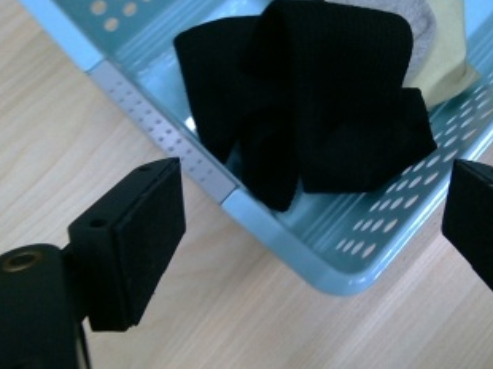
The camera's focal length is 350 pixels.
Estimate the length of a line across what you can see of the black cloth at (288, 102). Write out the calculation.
Physical size ≈ 11.4 cm
Edges: (195, 123), (403, 77)
Size in the image = √((403 − 195)² + (123 − 77)²) = 213 px
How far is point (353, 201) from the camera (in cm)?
22.4
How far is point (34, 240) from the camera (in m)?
0.209
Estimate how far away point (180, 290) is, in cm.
21.0
